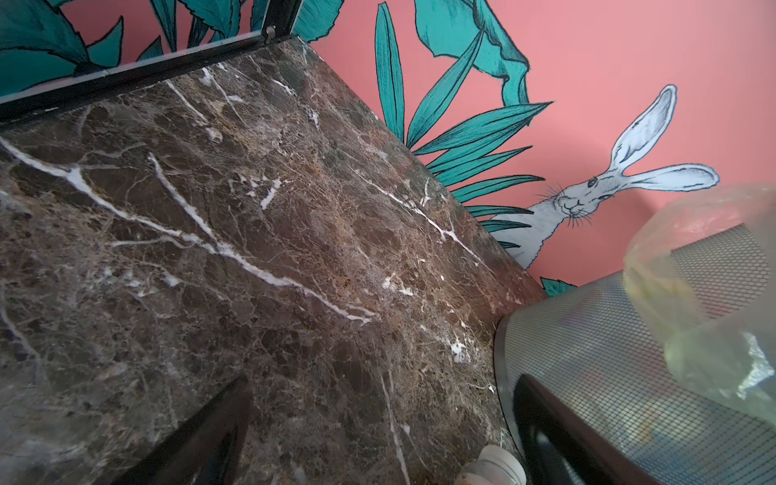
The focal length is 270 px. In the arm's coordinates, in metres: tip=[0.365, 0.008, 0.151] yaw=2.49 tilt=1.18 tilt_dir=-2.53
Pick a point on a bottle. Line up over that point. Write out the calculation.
Bottle: pixel (497, 469)
Where the gripper would land: (255, 416)
Error right in the picture: about 0.195 m
Error up in the picture: about -0.033 m
Picture right, in the arm's axes = (cos(yaw), sin(yaw)) = (cos(2.49), sin(2.49)) = (-0.795, 0.606)
Picture up, in the arm's axes = (-sin(yaw), cos(yaw)) = (-0.606, -0.795)
Move = error right * picture right + error up * picture up = 0.195 * (-0.795, 0.606) + (-0.033) * (-0.606, -0.795) = (-0.135, 0.144) m
Target = tip + move = (0.365, 0.008) + (-0.135, 0.144) = (0.230, 0.152) m
Distance to move = sqrt((-0.135)^2 + 0.144^2) = 0.197 m
Lined up before moving (within 0.02 m)? 0.197 >= 0.02, so no
